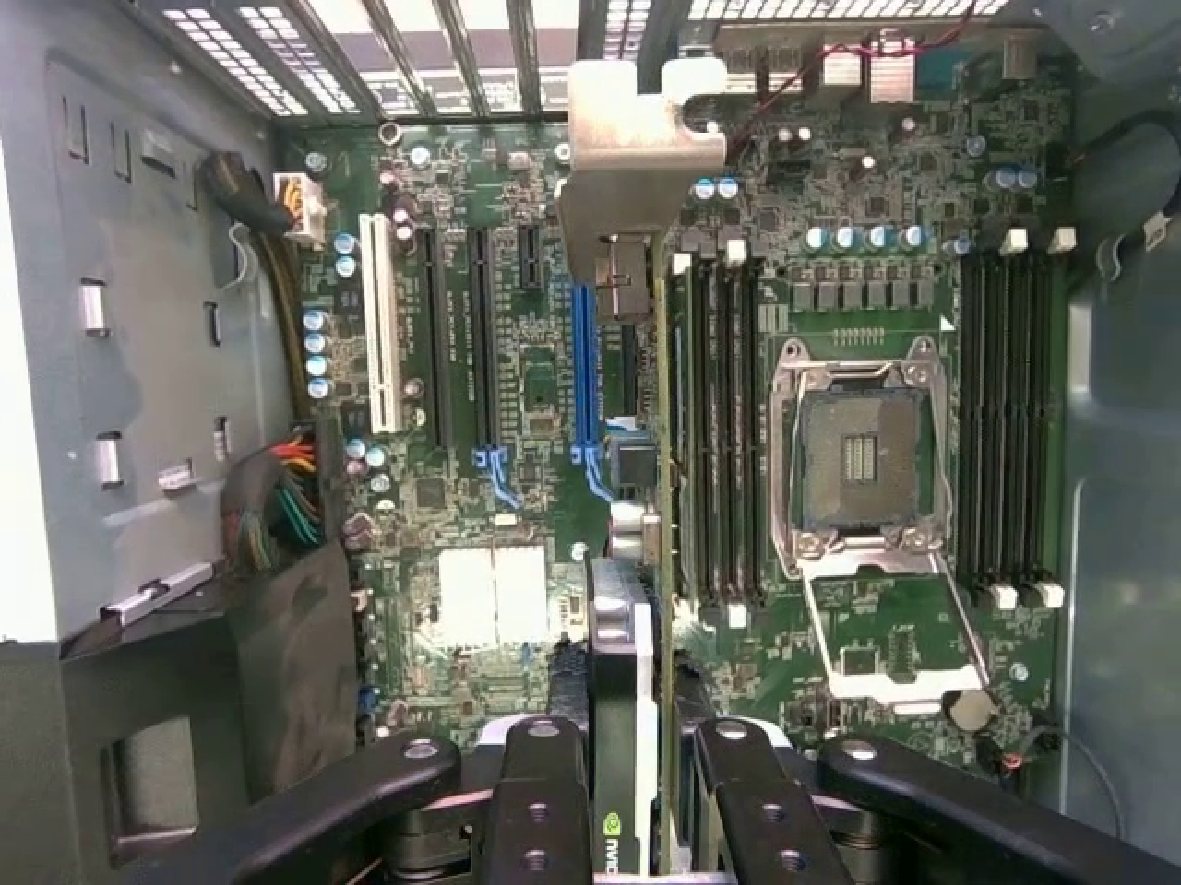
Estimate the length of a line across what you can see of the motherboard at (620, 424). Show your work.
Real span ≈ 30.5 cm
Endpoints: (342, 433), (1059, 410)
Apparent span = √((1059 - 342)² + (433 - 410)²) = 717 px
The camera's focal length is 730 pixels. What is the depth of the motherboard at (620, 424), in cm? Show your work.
Depth = focal length · real span / apparent span = 730 · 30.5 / 717 = 31.1 cm
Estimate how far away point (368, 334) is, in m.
0.285
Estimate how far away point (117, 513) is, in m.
0.186
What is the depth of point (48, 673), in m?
0.161
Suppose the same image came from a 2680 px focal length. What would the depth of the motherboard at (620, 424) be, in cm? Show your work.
Depth = focal length · real span / apparent span = 2680 · 30.5 / 717 = 114.0 cm
